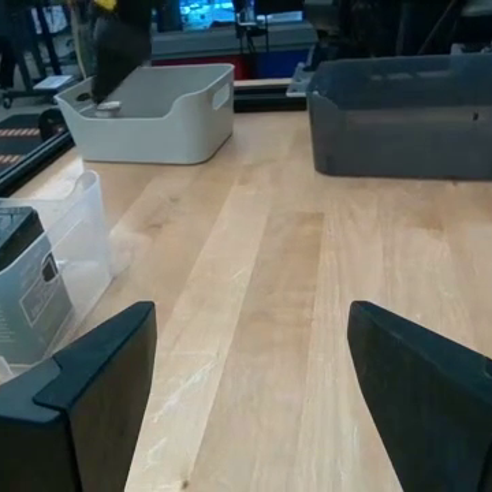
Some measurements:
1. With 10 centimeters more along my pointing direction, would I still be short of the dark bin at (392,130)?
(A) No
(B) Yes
(B) Yes
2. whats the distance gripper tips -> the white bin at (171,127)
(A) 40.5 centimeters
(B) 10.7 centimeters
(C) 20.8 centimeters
(A) 40.5 centimeters
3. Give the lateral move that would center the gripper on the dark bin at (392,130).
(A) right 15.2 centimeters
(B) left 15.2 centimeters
(A) right 15.2 centimeters
